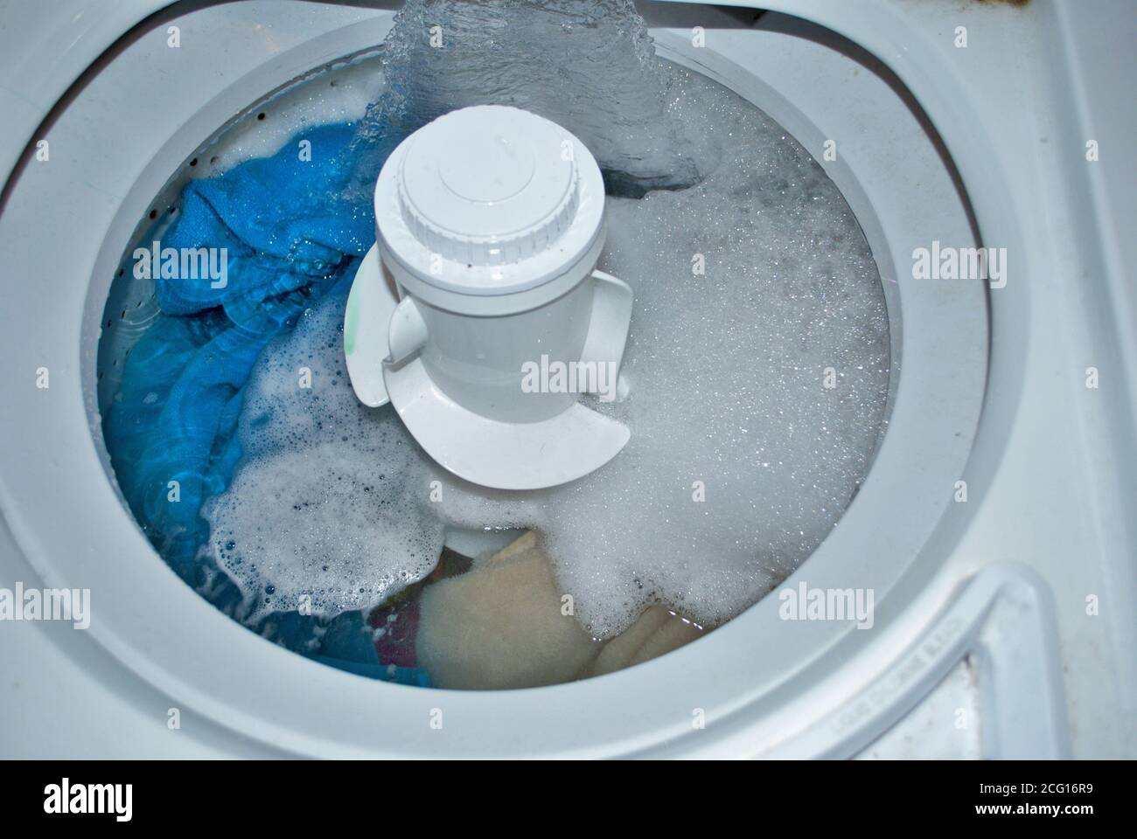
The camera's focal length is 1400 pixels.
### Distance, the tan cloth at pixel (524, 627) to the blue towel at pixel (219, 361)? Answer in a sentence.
My estimate is 24.9 cm.

